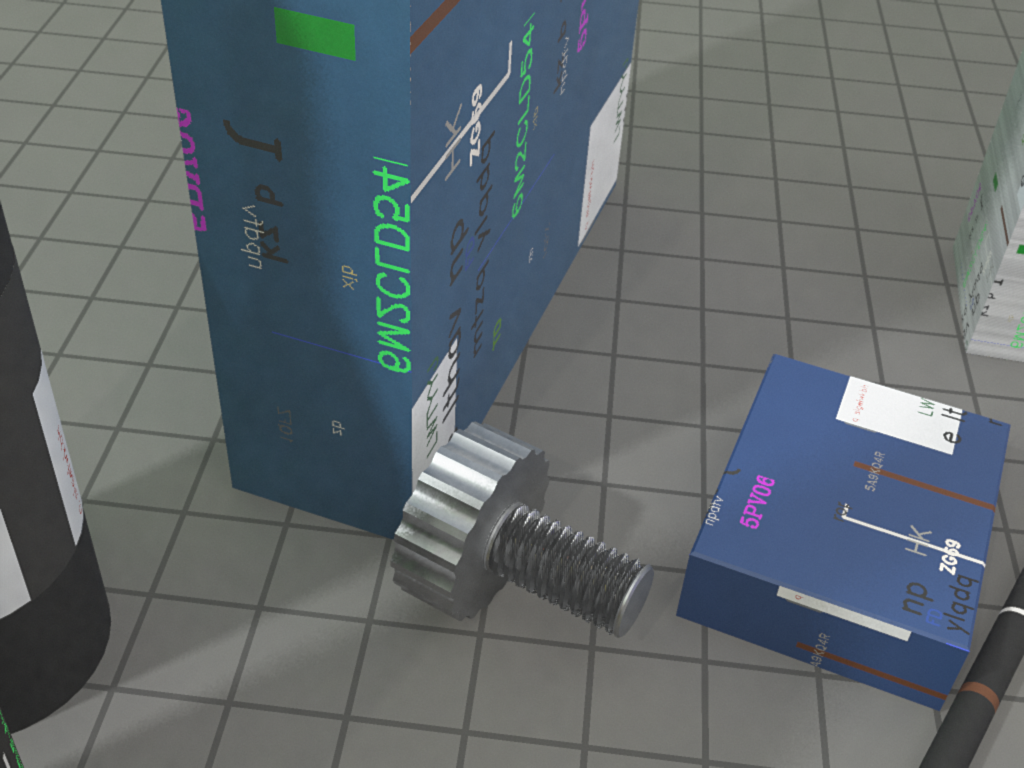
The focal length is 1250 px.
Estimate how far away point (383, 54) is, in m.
0.25
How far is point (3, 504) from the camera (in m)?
0.26
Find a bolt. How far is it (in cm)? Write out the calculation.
Pixel: (499, 536)
Endpoints: (414, 492), (642, 606)
Size in pixels = sqrt((642 - 414)^2 + (606 - 492)^2) = 255 px
True size: about 6.2 cm
Distance from the camera = focal length * true size / size in pixels = 1250 * 6.2 / 255 = 30.4 cm
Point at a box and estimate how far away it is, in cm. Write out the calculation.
Pixel: (851, 530)
Endpoints: (722, 476), (983, 571)
Size in pixels = sqrt((983 - 722)^2 + (571 - 476)^2) = 278 px
True size: about 6.9 cm
Distance from the camera = focal length * true size / size in pixels = 1250 * 6.9 / 278 = 31.0 cm
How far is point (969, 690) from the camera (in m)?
0.31
